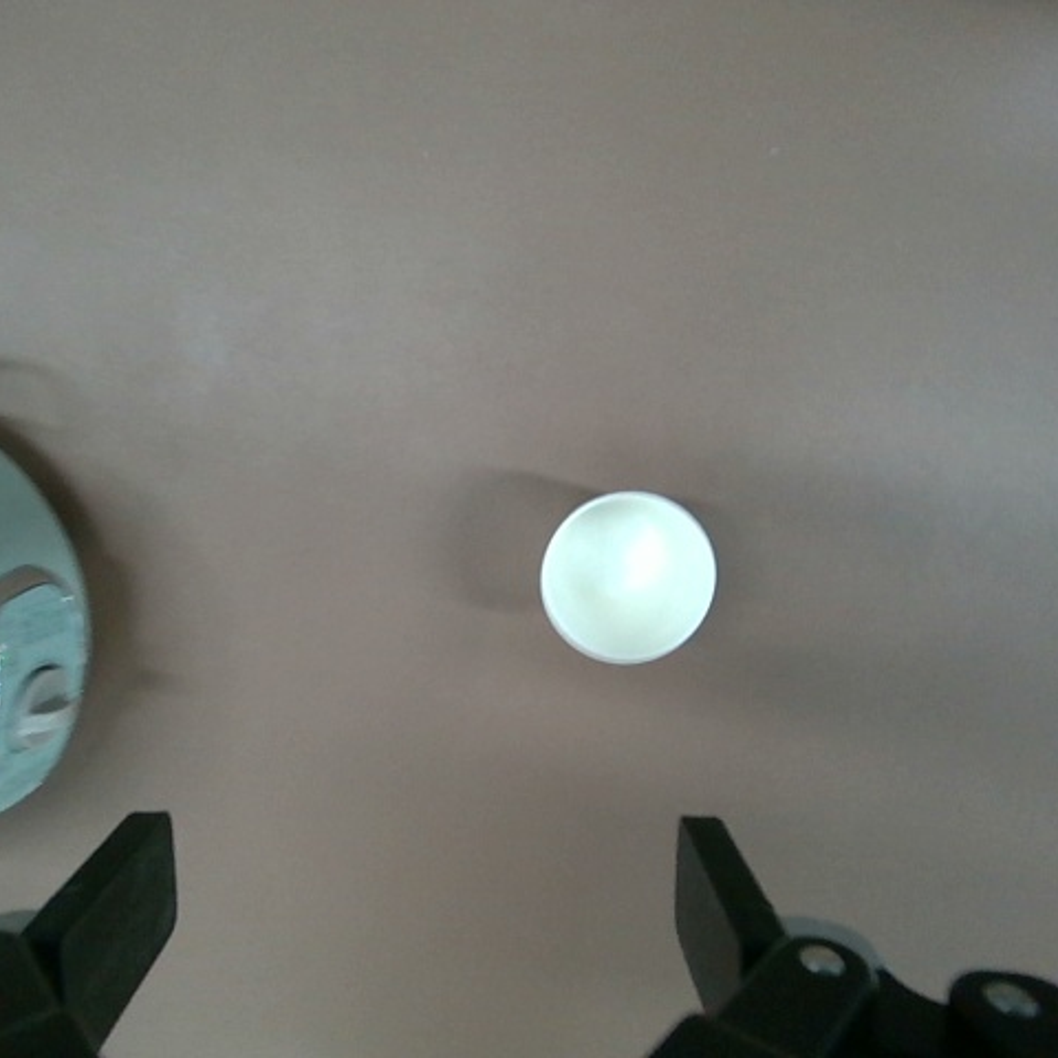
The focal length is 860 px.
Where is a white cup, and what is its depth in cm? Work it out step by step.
Position in the image: (631, 563)
Opposite edges: (541, 577), (715, 577)
Apparent size = 715 - 541 = 174 px
Physical size ≈ 8.0 cm
Depth = focal length * physical size / apparent size = 860 * 8.0 / 174 = 39.5 cm
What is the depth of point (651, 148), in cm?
43.0
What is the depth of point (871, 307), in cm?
43.9
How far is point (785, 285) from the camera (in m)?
0.438
